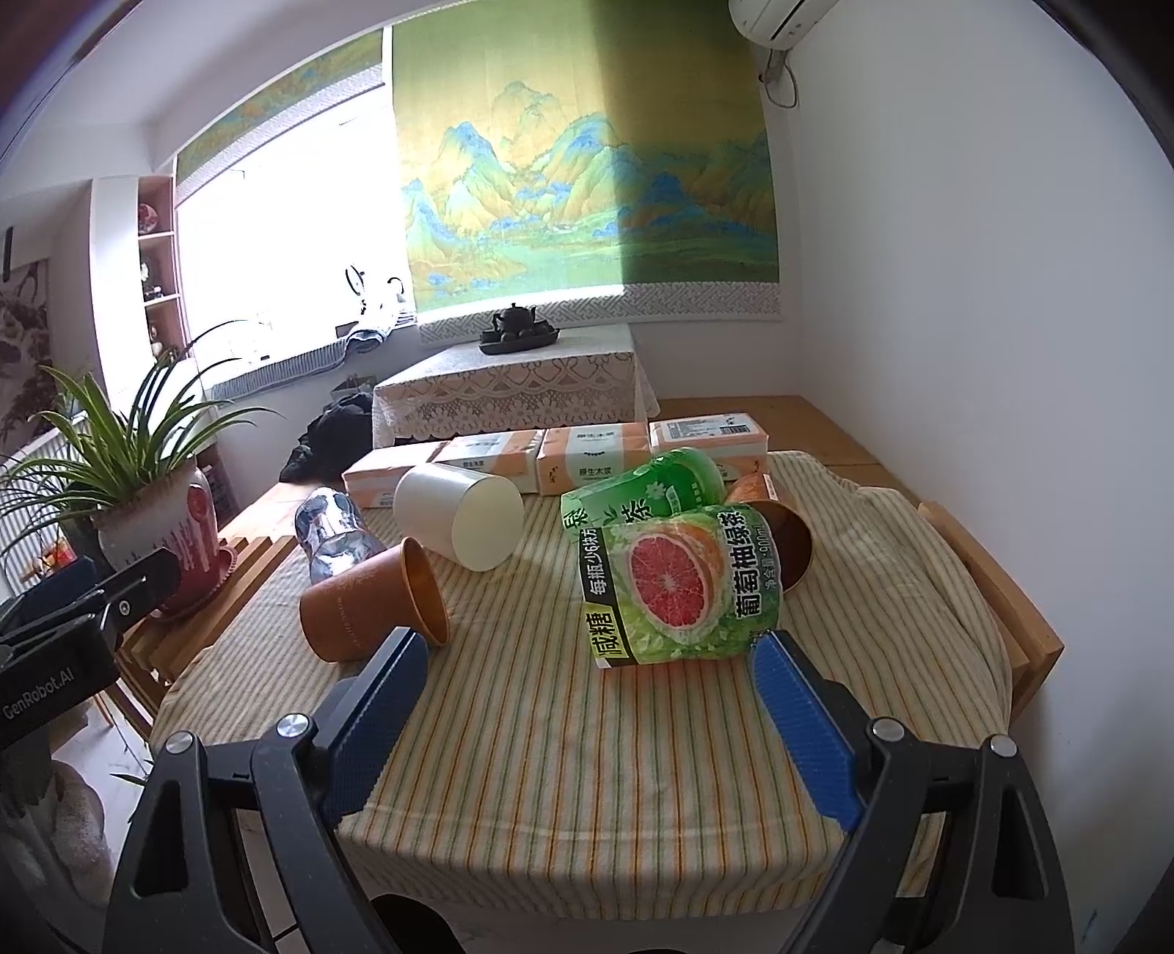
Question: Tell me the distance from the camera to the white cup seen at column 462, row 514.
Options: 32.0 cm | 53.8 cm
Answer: 32.0 cm

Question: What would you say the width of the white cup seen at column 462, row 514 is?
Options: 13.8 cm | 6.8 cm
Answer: 6.8 cm

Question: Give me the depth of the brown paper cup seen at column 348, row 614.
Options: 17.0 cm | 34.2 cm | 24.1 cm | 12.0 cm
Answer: 24.1 cm

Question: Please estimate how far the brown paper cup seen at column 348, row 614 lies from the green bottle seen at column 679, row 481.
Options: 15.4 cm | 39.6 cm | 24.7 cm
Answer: 24.7 cm

